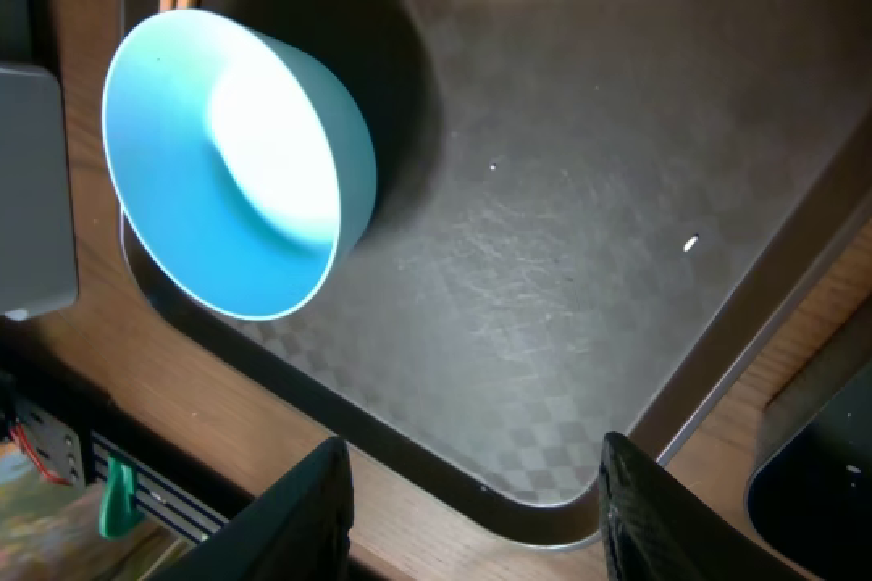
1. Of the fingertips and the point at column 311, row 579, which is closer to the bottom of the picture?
the point at column 311, row 579
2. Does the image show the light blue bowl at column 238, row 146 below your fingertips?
no
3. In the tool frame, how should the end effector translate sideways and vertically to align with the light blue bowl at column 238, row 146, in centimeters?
left 11.0, up 2.9
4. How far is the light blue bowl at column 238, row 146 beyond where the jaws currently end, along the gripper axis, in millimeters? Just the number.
184
